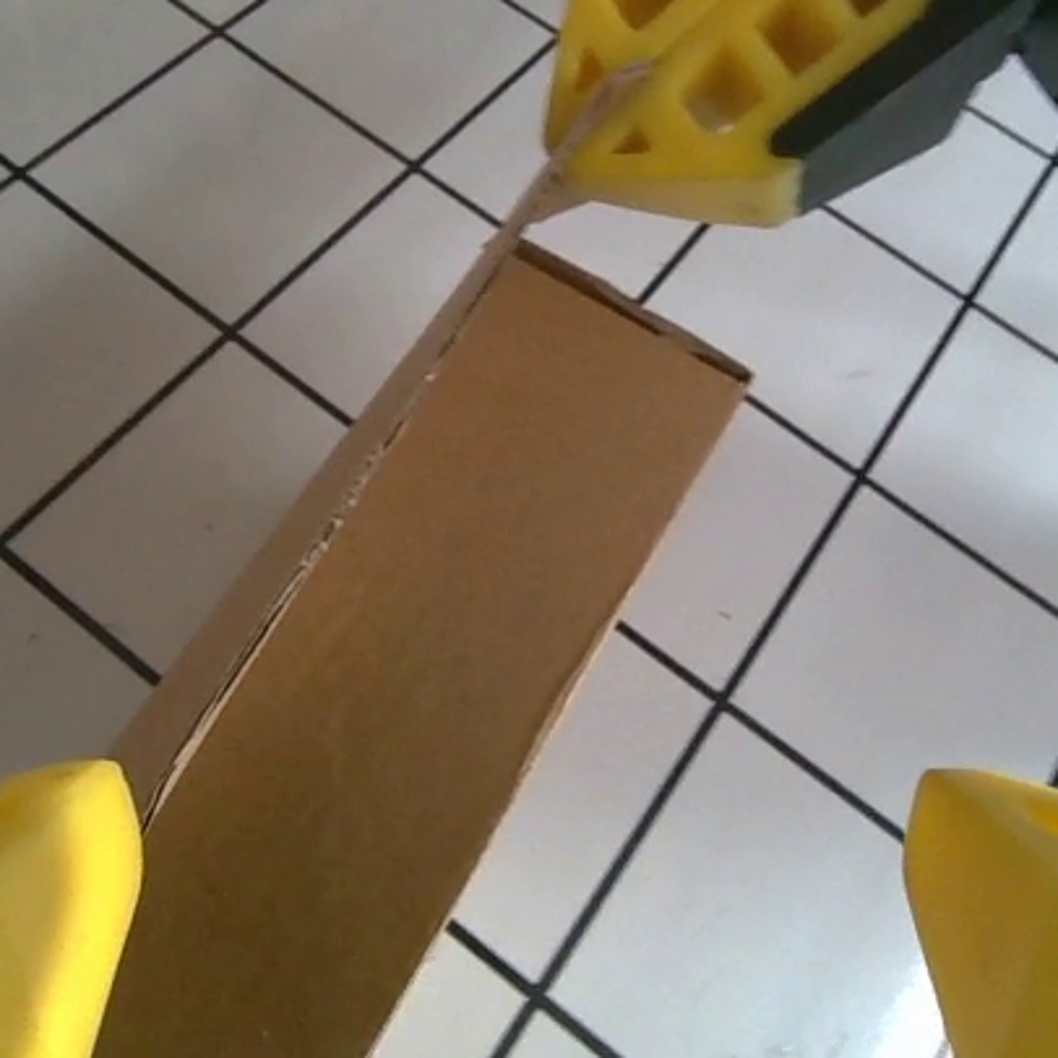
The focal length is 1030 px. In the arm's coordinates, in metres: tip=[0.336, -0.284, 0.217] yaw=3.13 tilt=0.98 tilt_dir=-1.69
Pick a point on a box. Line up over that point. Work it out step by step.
Box: pixel (327, 762)
Going straight down, the gripper lands at: (449, 884)
Error right in the image ≈ -0.018 m
Error up in the image ≈ 0.016 m
Image right, in the arm's axes = (cos(yaw), sin(yaw)) = (cos(3.13), sin(3.13)) = (-1.000, 0.012)
Image up, in the arm's axes = (-sin(yaw), cos(yaw)) = (-0.012, -1.000)
Move = error right · image right + error up · image up = -0.018 · (-1.000, 0.012) + 0.016 · (-0.012, -1.000) = (0.018, -0.016) m
New position = tip + move = (0.336, -0.284) + (0.018, -0.016) = (0.354, -0.300) m
Length of the move = √(0.018² + (-0.016)²) = 0.024 m
Lined up before the move (within 0.02 m)? 0.024 ≥ 0.02, so no
